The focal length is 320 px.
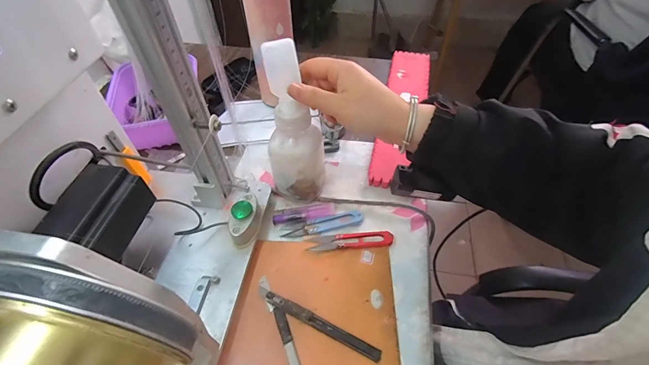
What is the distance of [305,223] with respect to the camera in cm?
40.3

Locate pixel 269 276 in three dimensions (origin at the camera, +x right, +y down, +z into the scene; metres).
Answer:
(-0.061, 0.104, 0.358)

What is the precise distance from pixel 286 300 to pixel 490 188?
0.234 meters

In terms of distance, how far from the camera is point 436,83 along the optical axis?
2.149 meters

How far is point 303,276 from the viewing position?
35.5 cm

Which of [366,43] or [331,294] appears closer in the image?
[331,294]

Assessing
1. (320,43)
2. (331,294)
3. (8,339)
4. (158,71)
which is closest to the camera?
(8,339)

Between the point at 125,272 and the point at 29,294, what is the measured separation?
1.50 inches

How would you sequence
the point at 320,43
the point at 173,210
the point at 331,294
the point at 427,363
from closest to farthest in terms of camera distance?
the point at 427,363 → the point at 331,294 → the point at 173,210 → the point at 320,43

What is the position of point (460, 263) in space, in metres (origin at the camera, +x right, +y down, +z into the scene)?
(0.454, 0.271, 1.078)

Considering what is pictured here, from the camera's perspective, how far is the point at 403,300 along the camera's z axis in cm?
34.3

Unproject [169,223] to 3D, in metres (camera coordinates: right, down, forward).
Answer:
(-0.192, 0.051, 0.401)

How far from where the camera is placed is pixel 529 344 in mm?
275

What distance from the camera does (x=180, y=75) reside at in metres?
0.277

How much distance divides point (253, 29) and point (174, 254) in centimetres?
32.1

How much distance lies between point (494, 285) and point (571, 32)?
0.911 meters

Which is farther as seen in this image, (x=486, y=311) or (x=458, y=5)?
(x=458, y=5)

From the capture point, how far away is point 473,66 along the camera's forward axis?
203.3 cm

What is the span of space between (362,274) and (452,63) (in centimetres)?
203.4

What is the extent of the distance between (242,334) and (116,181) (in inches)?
7.43

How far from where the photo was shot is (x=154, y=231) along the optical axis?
388mm

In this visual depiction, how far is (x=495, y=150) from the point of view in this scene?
30.0 cm

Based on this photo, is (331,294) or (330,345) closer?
(330,345)
